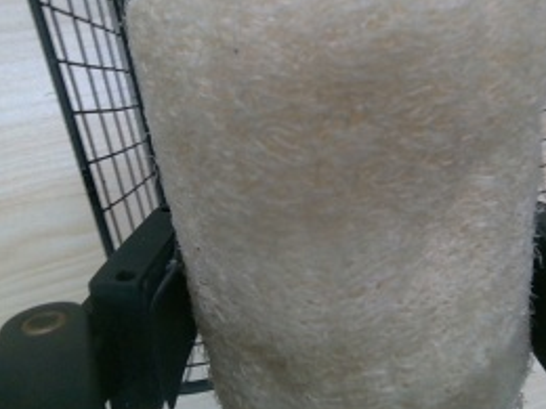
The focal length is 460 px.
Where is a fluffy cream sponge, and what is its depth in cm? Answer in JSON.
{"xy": [343, 63], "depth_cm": 5.0}
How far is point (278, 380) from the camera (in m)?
0.068
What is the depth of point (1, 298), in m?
0.203
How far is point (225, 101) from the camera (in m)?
0.053
